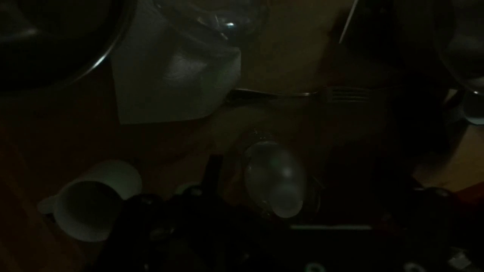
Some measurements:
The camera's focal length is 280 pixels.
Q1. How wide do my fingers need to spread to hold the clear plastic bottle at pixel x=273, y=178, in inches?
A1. Roughly 2.4 in.

